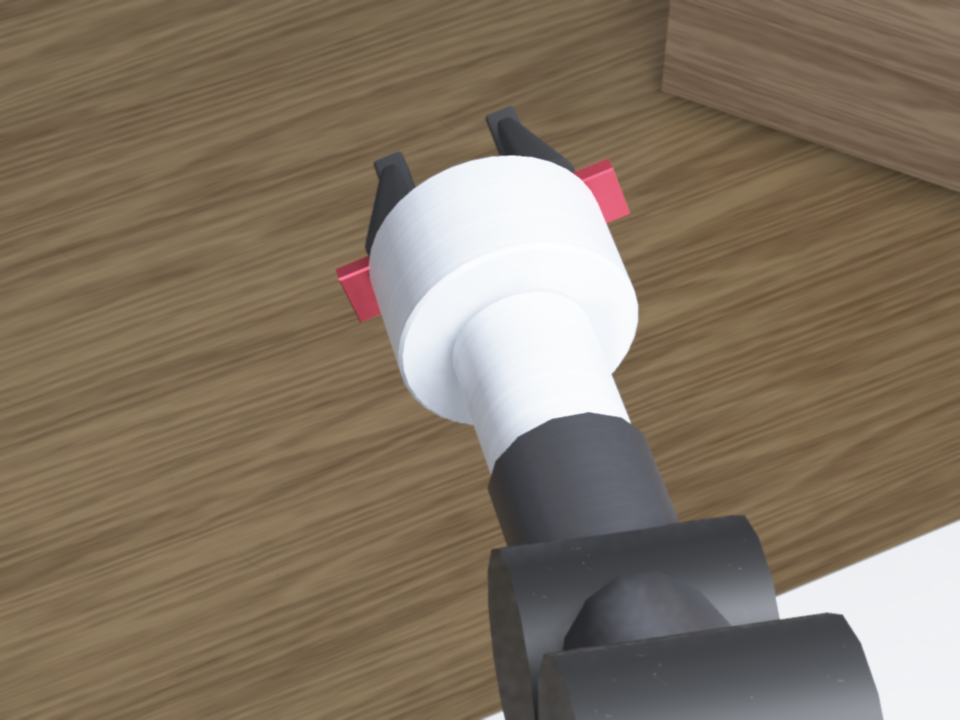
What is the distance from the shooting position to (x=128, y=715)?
230.1 centimetres

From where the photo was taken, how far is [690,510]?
8.033 feet

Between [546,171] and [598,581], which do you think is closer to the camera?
[598,581]

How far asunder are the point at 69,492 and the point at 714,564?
1.642 m

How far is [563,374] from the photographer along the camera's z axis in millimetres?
919

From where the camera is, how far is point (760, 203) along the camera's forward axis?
2.681 metres

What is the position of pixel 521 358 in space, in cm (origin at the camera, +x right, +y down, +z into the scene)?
(1.3, 0.0, 92.5)

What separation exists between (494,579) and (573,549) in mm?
31

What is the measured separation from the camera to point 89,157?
2.696 metres

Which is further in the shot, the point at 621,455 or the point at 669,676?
the point at 621,455

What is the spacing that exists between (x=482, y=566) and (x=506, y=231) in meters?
1.479

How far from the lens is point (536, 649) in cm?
83.5

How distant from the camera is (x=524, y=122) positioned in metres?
2.741

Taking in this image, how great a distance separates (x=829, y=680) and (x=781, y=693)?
12mm

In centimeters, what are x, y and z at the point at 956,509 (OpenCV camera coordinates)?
(38.5, 12.1, 245.7)

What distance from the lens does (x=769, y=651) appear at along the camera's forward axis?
723mm

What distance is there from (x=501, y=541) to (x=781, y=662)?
5.592 ft

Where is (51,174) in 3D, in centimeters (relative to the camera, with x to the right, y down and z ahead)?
(-37.8, -16.4, 268.1)

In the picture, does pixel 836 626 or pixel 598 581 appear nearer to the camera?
pixel 836 626

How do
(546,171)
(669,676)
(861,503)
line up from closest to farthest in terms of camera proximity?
1. (669,676)
2. (546,171)
3. (861,503)

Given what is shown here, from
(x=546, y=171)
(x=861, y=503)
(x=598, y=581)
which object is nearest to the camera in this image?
(x=598, y=581)

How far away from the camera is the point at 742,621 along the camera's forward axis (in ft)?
2.768

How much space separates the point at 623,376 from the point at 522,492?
1.652 meters
